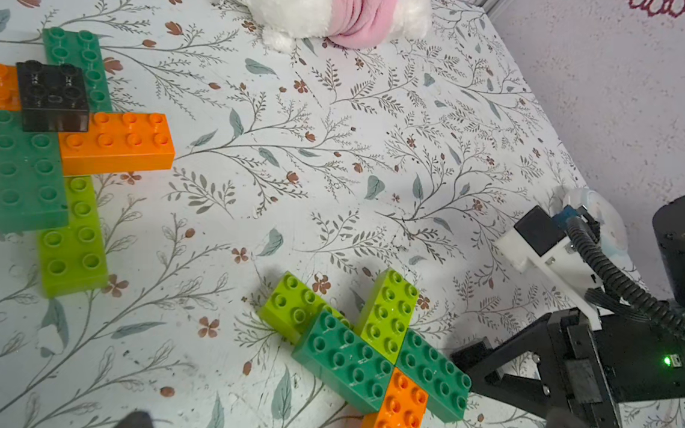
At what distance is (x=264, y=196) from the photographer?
34.0 centimetres

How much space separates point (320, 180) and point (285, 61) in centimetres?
13.5

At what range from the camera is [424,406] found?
286mm

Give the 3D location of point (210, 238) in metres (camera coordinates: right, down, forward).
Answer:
(-0.098, 0.016, 0.303)

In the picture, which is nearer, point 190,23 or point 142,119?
point 142,119

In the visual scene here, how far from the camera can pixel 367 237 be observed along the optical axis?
376mm

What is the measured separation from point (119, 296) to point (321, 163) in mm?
198

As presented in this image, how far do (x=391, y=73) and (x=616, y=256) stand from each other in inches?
15.38

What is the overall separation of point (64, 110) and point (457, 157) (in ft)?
1.327

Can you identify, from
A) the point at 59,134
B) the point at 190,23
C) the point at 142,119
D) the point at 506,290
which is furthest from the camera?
the point at 506,290

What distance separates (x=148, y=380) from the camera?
0.807ft

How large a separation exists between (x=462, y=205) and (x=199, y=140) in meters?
0.291

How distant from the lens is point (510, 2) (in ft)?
2.488

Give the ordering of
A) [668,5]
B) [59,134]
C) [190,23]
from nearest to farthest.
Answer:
[59,134] → [190,23] → [668,5]

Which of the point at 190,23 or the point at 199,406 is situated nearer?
the point at 199,406

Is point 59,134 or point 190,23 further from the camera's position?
point 190,23

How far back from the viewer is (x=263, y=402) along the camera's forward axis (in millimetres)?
271

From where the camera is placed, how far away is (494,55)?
0.698 meters

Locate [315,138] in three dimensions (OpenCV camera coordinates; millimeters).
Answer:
(-27, -70, 399)

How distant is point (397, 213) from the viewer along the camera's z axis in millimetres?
409

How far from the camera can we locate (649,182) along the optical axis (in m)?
0.634

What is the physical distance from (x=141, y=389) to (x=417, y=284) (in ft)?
0.772

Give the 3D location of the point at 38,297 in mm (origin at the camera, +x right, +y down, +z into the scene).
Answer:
(-174, 45, 238)
